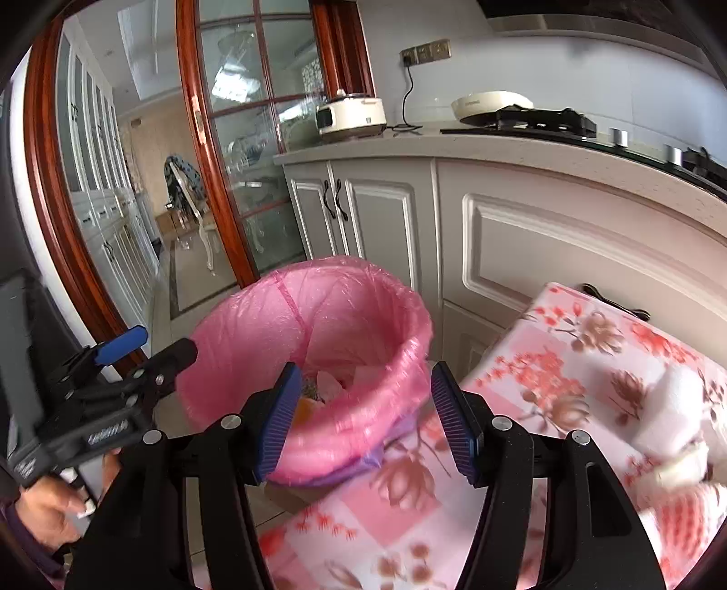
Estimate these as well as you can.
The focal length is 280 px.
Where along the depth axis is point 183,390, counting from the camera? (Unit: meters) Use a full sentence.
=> The depth of point 183,390 is 0.197 metres.
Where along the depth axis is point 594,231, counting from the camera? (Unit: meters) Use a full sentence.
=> The depth of point 594,231 is 0.294 metres.
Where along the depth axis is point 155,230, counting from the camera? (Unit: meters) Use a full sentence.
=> The depth of point 155,230 is 3.465 metres.
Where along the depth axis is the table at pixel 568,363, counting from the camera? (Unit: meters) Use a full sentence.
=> The depth of the table at pixel 568,363 is 0.238 metres.
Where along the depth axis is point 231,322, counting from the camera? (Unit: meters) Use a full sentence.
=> The depth of point 231,322 is 0.313 metres.
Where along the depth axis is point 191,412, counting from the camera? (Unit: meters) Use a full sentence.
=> The depth of point 191,412 is 0.176 metres.
